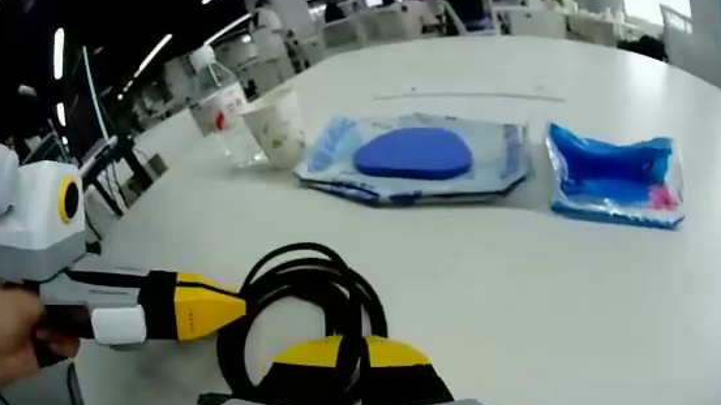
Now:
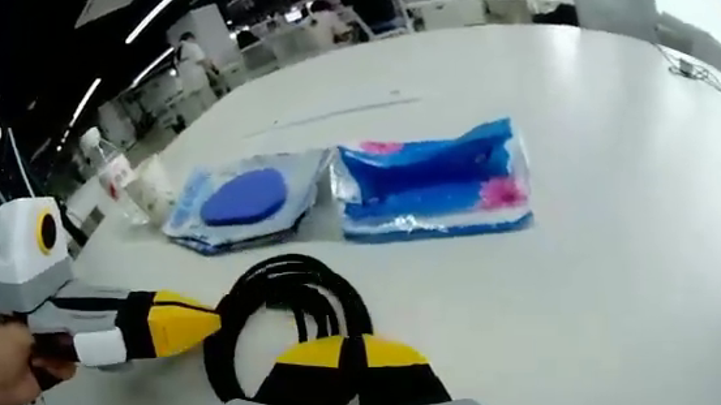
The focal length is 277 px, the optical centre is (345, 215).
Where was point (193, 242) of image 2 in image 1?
[350, 190]
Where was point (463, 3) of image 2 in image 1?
[550, 15]
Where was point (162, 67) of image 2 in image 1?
[236, 31]
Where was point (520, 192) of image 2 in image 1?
[673, 199]
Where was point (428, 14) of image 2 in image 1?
[516, 21]
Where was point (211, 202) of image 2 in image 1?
[368, 150]
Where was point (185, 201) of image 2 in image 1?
[328, 144]
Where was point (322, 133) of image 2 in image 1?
[480, 109]
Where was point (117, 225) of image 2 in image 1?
[203, 166]
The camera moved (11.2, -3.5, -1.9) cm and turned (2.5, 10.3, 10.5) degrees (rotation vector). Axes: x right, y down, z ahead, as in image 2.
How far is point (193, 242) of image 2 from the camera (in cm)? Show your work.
Same point in image 1: (350, 190)
Lens distortion: too large to triangulate
Estimated depth ≈ 24.6 cm
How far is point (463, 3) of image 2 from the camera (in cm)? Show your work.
Same point in image 1: (550, 15)
Lens distortion: too large to triangulate
Estimated depth ≈ 198.6 cm
